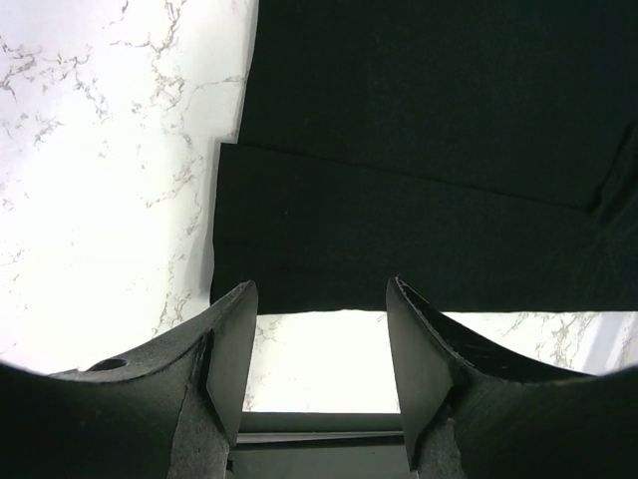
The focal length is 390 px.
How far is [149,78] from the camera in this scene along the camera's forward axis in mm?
234

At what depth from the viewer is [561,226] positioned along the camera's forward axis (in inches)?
16.58

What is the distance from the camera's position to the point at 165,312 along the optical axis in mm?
274

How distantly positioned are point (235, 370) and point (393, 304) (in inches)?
2.27

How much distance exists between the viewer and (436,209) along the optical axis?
34.8 centimetres

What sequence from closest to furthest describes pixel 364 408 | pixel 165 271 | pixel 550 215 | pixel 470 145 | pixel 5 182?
pixel 5 182 → pixel 165 271 → pixel 470 145 → pixel 364 408 → pixel 550 215

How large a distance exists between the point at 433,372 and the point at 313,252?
22.6 centimetres

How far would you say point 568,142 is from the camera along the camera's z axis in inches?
15.59

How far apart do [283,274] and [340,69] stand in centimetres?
15.7

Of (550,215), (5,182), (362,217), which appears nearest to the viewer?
(5,182)

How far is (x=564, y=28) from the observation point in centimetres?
35.7

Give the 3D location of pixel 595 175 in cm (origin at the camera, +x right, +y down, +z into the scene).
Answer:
(29.9, -7.3, 42.5)

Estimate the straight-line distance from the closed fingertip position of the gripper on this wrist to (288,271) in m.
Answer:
0.16

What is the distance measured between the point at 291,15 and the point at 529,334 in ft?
1.39

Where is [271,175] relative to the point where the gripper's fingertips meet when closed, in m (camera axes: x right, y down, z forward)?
(-0.036, -0.065, 0.127)

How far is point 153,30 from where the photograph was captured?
22.8 centimetres

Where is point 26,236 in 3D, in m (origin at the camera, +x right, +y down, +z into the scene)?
(-0.176, -0.003, 0.228)

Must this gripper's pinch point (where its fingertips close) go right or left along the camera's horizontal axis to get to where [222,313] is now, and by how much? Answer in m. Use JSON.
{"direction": "left", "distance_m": 0.026}

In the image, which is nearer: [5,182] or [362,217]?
[5,182]

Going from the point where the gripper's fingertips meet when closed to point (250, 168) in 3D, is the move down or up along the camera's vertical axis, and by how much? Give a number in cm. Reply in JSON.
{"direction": "up", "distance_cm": 6.9}

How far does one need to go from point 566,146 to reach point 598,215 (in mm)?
104

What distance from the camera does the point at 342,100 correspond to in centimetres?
28.7

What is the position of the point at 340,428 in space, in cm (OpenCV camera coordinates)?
(1.5, 17.9, 37.2)

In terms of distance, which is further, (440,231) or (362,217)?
(440,231)

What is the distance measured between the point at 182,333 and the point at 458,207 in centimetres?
31.1

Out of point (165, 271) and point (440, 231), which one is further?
point (440, 231)

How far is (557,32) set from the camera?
35.4cm
